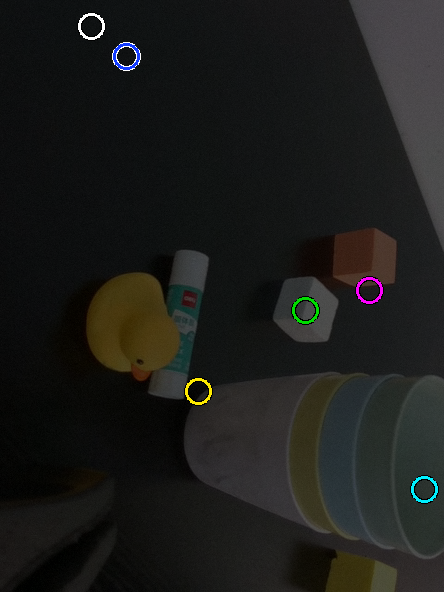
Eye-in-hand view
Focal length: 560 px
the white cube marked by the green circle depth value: 381 mm.
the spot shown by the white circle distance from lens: 300 mm.
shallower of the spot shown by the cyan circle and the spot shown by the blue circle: The spot shown by the cyan circle.
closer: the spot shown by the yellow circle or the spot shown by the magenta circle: The spot shown by the yellow circle.
